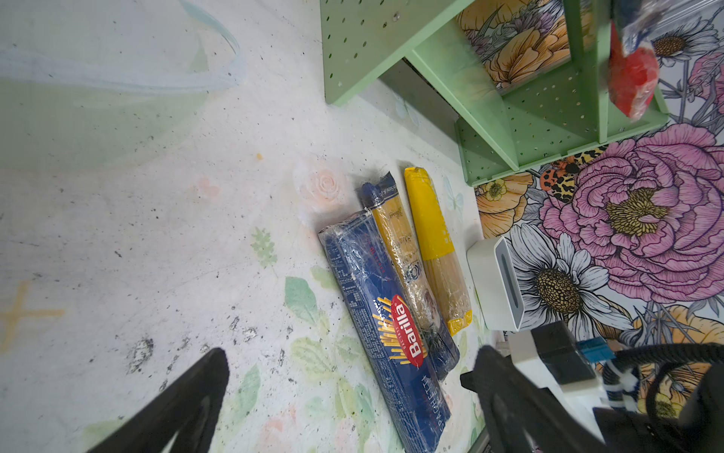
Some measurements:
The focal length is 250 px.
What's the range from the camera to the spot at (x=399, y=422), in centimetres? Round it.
29
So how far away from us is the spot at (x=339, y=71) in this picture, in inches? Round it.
13
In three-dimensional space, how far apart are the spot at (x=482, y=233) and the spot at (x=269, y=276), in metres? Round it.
0.72
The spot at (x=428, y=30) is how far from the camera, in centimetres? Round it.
24
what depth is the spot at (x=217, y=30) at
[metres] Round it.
0.24
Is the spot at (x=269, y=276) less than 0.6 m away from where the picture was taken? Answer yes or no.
yes
